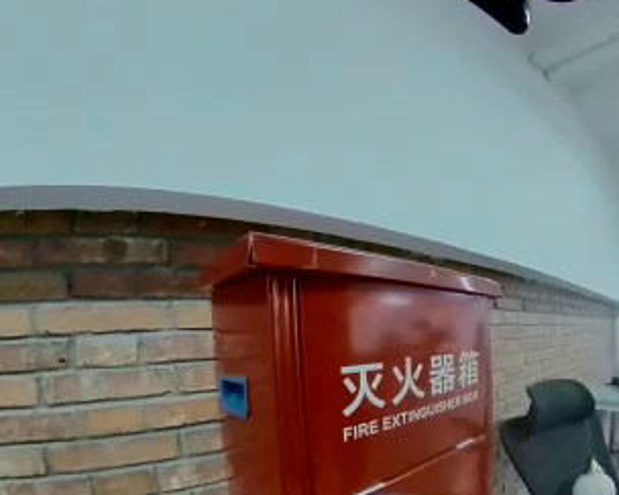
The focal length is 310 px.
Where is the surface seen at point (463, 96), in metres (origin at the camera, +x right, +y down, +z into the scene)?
(0.478, -0.529, 0.963)

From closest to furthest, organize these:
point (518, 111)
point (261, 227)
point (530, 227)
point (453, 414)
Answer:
point (453, 414), point (261, 227), point (530, 227), point (518, 111)

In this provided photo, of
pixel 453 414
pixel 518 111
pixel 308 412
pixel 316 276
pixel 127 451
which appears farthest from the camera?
pixel 518 111

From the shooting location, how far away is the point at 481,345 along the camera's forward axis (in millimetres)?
342

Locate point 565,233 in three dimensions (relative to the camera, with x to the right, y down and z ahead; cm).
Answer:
(119.3, -14.7, 121.0)

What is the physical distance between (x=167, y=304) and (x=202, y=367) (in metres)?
0.13

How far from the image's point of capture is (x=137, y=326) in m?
0.52

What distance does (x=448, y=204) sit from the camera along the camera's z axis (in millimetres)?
777

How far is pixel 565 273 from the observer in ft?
3.68

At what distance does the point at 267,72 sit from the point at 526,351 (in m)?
1.33

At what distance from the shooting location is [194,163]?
1.649 ft

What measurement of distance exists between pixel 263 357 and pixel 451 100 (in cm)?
99.0

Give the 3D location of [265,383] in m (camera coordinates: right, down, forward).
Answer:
(-0.036, 0.101, 0.221)

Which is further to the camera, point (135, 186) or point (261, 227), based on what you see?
point (261, 227)

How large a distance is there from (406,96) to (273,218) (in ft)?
1.67

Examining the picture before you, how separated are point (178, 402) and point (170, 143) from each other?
0.43 m

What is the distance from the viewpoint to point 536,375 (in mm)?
1079

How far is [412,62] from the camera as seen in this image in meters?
0.86

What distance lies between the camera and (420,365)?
280 millimetres

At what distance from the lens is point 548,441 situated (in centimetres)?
68.9

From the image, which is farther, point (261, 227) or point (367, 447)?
point (261, 227)

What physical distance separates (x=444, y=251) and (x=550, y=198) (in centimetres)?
86.6

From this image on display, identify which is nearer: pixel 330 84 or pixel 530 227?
pixel 330 84
